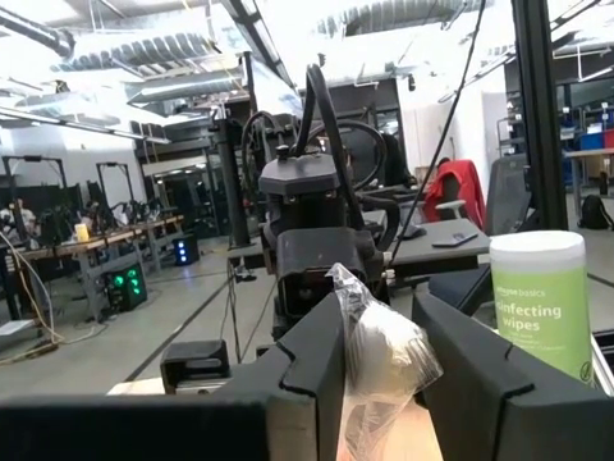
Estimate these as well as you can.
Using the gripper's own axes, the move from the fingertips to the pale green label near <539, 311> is 217mm right, 189mm down and 319mm forward.
